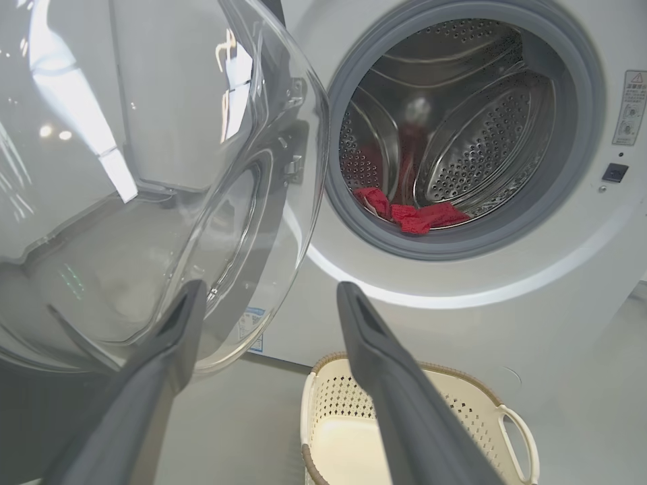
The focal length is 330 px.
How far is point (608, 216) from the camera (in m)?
0.392
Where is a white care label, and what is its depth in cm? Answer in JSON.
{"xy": [635, 93], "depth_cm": 32.8}
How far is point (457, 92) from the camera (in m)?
0.642
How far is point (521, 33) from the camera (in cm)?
36.1
